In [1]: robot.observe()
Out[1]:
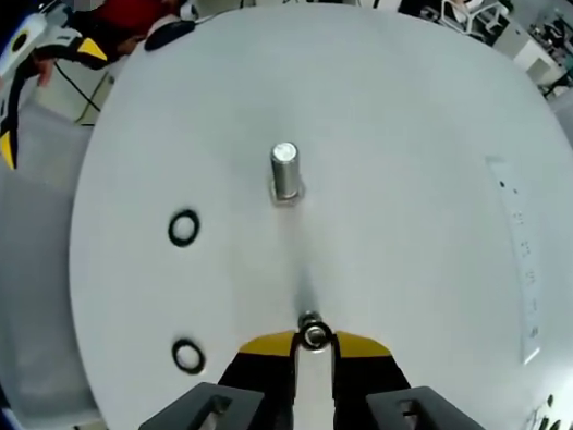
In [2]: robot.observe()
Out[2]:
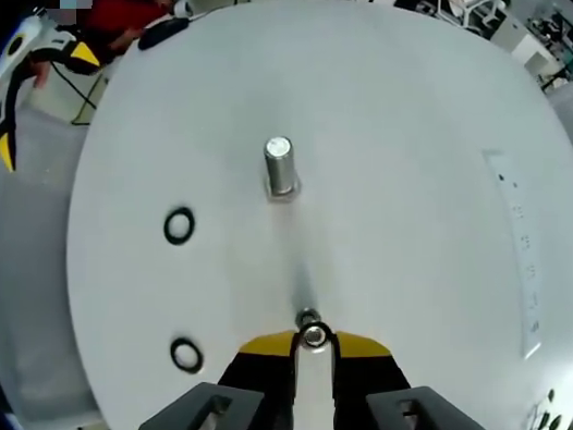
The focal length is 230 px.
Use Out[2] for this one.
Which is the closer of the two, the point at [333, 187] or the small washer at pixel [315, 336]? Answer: The small washer at pixel [315, 336]
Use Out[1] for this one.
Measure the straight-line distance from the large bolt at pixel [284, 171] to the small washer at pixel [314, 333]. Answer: 10.6 centimetres
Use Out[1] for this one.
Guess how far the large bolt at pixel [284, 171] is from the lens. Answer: 15.7 centimetres
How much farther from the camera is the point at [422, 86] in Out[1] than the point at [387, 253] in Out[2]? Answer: 7.1 centimetres
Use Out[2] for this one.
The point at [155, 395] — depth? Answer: 15.4 centimetres
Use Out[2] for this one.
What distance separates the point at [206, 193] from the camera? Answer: 21.0 centimetres
